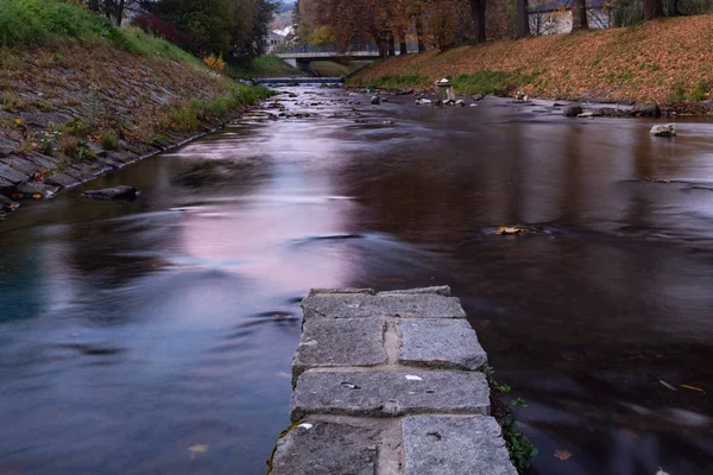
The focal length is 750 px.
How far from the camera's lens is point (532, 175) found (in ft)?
39.0

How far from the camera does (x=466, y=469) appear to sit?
273 cm

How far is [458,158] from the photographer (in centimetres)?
1427

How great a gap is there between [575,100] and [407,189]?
67.4 ft

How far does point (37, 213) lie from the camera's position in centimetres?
899

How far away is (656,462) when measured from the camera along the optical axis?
10.7 ft

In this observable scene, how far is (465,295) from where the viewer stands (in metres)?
5.57

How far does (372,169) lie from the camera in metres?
13.1

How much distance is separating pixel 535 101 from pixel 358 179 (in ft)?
67.8

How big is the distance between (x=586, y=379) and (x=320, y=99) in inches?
1445

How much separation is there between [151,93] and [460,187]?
11.7 metres

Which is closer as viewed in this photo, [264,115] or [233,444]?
[233,444]

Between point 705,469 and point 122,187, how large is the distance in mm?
8560

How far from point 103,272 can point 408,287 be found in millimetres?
2643

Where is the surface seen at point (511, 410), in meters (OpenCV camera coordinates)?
(0.76, 0.85, 3.68)

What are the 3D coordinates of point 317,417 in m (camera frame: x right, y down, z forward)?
(-0.16, 0.77, 3.18)

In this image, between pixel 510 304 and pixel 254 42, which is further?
pixel 254 42

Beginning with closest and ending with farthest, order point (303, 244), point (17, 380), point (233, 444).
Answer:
point (233, 444), point (17, 380), point (303, 244)

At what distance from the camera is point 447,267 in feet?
20.8

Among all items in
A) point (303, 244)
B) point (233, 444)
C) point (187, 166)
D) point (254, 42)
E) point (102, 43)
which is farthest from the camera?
point (254, 42)

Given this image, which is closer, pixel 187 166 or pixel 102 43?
pixel 187 166

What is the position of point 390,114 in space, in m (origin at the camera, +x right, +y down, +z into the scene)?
(1.23, -4.48, 27.19)

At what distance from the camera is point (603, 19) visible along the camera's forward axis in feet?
257
